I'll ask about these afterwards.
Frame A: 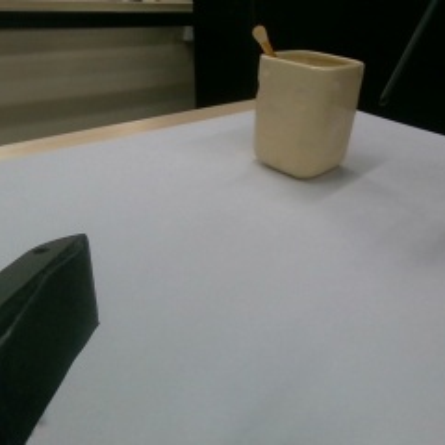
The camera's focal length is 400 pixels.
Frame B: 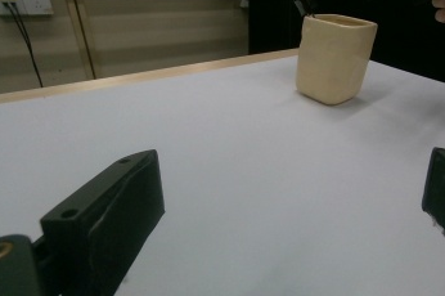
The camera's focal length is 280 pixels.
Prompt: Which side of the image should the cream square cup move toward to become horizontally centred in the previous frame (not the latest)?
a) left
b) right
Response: a)

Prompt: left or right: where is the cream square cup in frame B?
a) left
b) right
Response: b)

